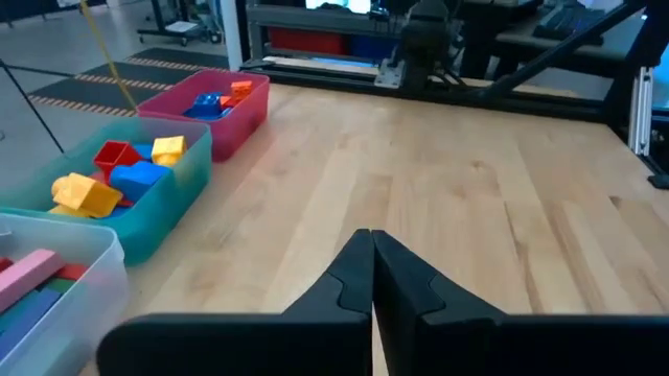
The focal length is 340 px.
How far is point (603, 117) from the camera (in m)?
0.61
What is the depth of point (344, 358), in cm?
3.6
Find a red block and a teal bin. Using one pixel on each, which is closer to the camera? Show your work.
Red block: pixel (117, 155), depth: about 38.0 cm
Teal bin: pixel (147, 222), depth: about 31.9 cm
Comparison: 31.9 < 38.0
Closer to the camera: teal bin
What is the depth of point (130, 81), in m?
2.54
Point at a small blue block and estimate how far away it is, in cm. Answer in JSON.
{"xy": [140, 149], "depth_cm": 42.2}
